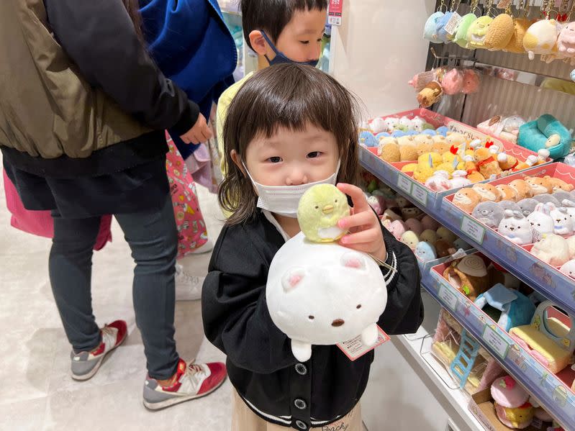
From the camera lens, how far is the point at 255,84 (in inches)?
28.9

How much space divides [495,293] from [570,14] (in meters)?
0.75

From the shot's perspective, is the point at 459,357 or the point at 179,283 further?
the point at 179,283

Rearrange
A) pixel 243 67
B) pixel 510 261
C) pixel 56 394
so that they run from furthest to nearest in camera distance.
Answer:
pixel 243 67 → pixel 56 394 → pixel 510 261

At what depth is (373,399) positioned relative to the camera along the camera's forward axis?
1.44 metres

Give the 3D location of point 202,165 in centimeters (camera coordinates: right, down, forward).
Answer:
(-38, -22, 199)

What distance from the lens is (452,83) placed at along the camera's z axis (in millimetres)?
1493

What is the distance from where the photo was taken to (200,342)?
1.89 m

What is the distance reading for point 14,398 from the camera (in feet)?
5.27

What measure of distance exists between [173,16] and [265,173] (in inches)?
26.9

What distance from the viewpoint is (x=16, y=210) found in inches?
65.6

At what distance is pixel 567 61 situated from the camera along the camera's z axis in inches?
46.9

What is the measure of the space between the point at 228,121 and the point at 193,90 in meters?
0.63

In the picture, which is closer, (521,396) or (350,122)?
(350,122)

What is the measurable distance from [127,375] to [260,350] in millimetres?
1223

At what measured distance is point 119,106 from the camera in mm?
1094

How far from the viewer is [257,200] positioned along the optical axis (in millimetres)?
807

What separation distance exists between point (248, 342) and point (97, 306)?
1.59 metres

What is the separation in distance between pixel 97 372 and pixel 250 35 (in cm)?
136

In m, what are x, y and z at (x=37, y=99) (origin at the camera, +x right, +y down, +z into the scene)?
(-0.56, -0.26, 1.01)

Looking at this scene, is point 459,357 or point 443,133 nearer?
point 459,357

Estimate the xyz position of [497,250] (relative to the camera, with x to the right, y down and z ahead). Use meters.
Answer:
(0.46, 0.08, 0.98)

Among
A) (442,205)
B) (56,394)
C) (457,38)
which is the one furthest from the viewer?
(56,394)
